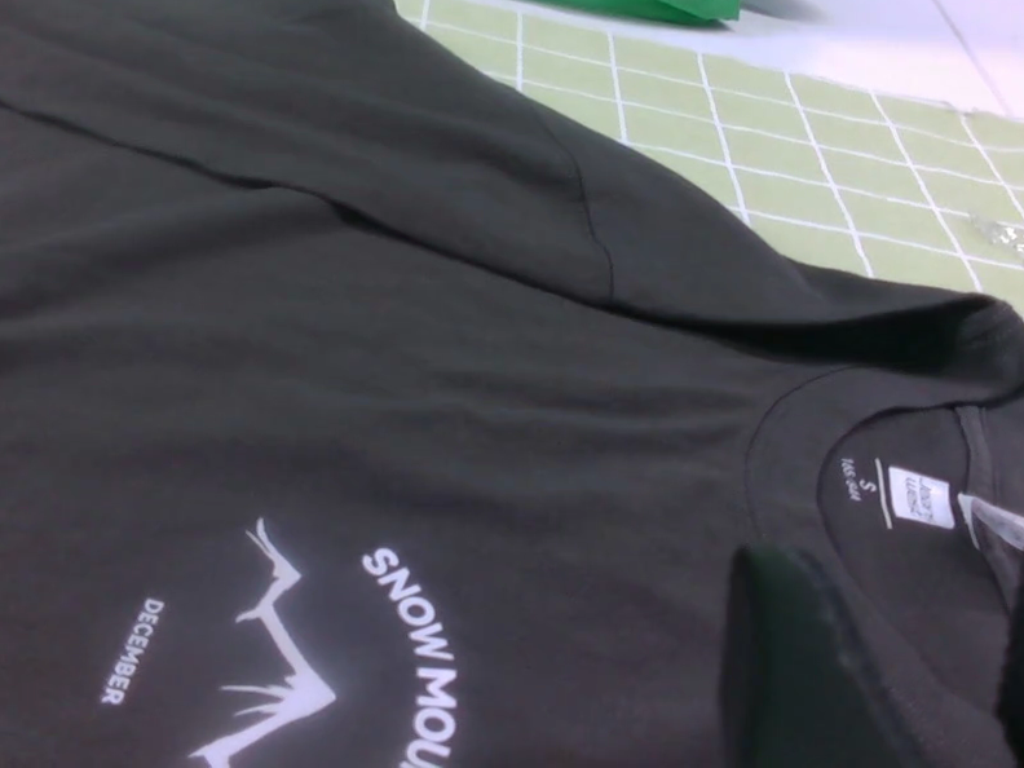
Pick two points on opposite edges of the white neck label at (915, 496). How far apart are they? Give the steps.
Physical size ≈ 2.0 cm
Edges: (889, 490), (951, 505)
Size in the image = √((951 - 889)² + (505 - 490)²) = 64 px
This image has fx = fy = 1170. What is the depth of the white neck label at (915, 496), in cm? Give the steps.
Depth = focal length × physical size / size in the image = 1170 × 2.0 / 64 = 36.6 cm
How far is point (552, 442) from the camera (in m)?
0.347
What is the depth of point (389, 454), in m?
0.325
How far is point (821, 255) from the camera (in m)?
0.480
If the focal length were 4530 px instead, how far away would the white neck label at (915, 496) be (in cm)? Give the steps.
Depth = focal length × physical size / size in the image = 4530 × 2.0 / 64 = 141.6 cm
